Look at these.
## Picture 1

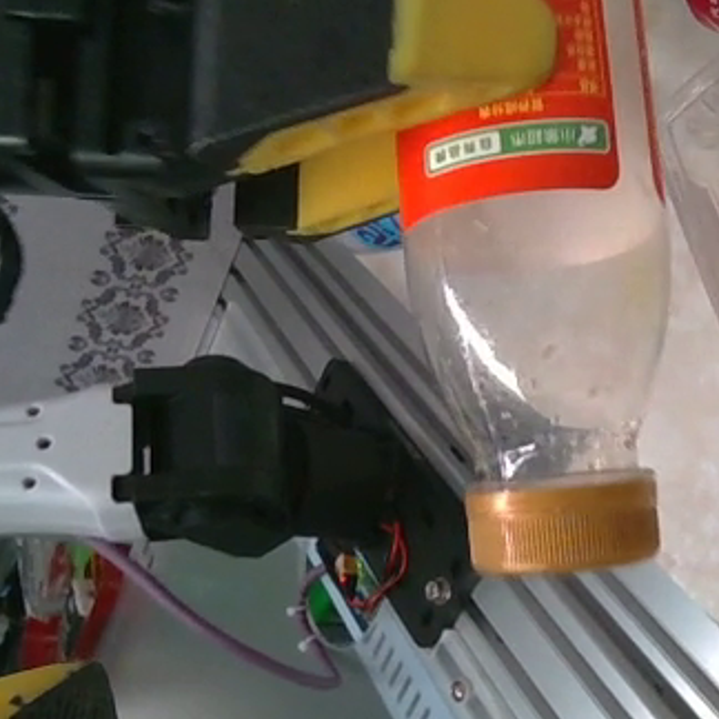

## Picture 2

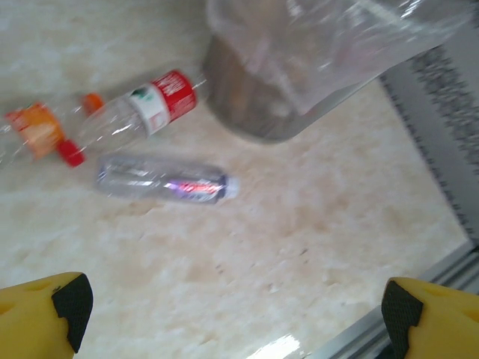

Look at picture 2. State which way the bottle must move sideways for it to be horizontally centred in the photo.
right
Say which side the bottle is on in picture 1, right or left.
right
